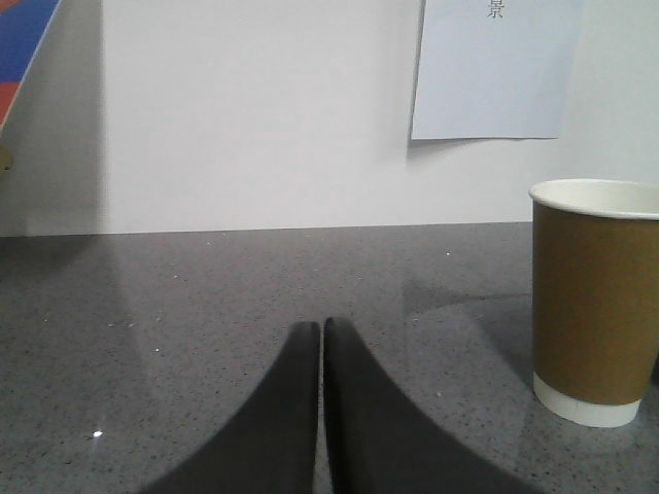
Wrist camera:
**The spot at pixel x=365, y=418 vs the spot at pixel x=266, y=44: is the first one nearer the camera? (Y/N)**
Y.

**From the camera's point of view, how much farther is the spot at pixel x=649, y=106 than the spot at pixel x=550, y=425?**
by 36.2 cm

**Given the spot at pixel x=87, y=298 and the spot at pixel x=483, y=337, return the one farther from the camera.**
It's the spot at pixel x=87, y=298.

**What's the distance from my viewpoint to the spot at pixel x=75, y=448?**
It's about 27.3 cm away.

**Estimate, in the real 3D scene, the distance from the spot at pixel x=75, y=448 to the spot at pixel x=649, y=106.**
73.1 cm

**Measure the straight-line distance from the spot at pixel x=365, y=418 to the spot at pixel x=266, y=44.**
Estimated: 56.7 cm.

**The spot at pixel x=87, y=298 to the spot at pixel x=483, y=337, how far?**
Close to 33.8 cm.

